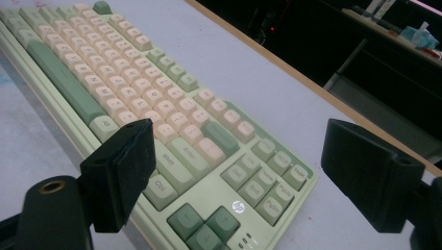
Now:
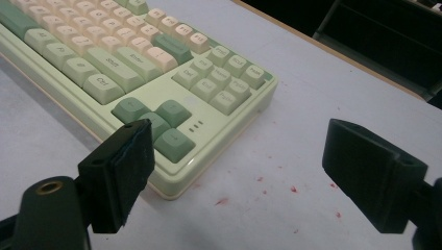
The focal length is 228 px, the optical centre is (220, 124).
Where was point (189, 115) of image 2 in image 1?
[238, 225]
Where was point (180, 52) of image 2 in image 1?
[229, 146]
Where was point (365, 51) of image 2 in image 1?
[383, 98]
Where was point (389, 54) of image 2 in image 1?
[408, 104]
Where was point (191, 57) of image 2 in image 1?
[237, 148]
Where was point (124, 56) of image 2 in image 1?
[178, 151]
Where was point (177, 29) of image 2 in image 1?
[226, 115]
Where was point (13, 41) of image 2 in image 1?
[80, 127]
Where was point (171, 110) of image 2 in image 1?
[223, 225]
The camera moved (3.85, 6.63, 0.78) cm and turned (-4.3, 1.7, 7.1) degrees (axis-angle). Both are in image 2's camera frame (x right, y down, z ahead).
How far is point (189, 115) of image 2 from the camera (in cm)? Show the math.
Same point in image 1: (238, 225)
Lens distortion: small
Without the rotation = (238, 225) rotated by (4.3, -1.7, -7.1) degrees = (242, 203)
Shift in y = 203 - 115 = 88 px
Pixels from centre = 203 - 124 = 79 px
Depth = (focal length * move down - pixels from centre * move ahead) / shift = (228 * 6.63 - 79 * 0.78) / 88 = (1511.64 - 61.62) / 88 = 1450.02 / 88 = 16.5 cm
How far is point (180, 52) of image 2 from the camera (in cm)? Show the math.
Same point in image 1: (229, 146)
Lens distortion: small
Without the rotation = (229, 146) rotated by (4.3, -1.7, -7.1) degrees = (224, 128)
Shift in y = 128 - 52 = 76 px
Pixels from centre = 128 - 124 = 4 px
Depth = (focal length * move down - pixels from centre * move ahead) / shift = (228 * 6.63 - 4 * 0.78) / 76 = (1511.64 - 3.12) / 76 = 1508.52 / 76 = 19.8 cm
